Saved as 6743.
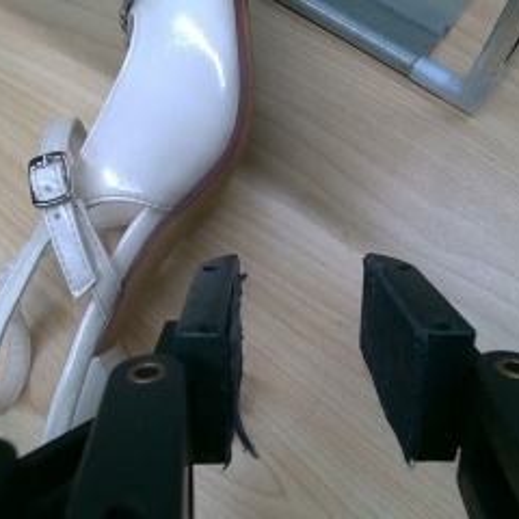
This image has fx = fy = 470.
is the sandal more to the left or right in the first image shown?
Left.

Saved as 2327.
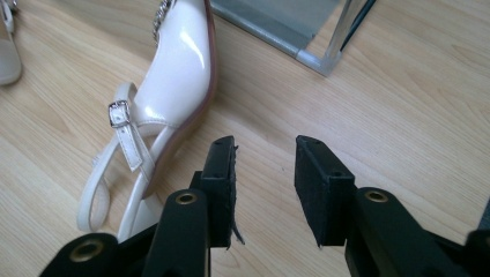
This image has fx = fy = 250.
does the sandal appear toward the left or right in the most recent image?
Left.

